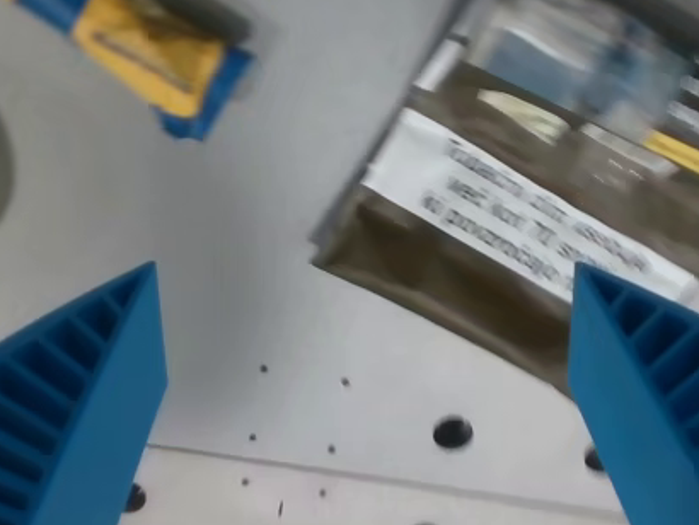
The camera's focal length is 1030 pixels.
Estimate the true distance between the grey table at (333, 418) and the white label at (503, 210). It comes to 12.3 cm.
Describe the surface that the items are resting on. A light grey surface with holes
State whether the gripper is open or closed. Open
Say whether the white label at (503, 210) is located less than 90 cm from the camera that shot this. yep
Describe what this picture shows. Two blue ribbed gripper fingers are above a light grey surface with holes, with a brown package bearing a white printed label on the right and a blue and yellow object at the upper left.
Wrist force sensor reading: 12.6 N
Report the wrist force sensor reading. The wrist force sensor reads 12.6 N.
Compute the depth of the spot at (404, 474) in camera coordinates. Depth: 46.8 cm.
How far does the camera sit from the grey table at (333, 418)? Around 45.6 cm.
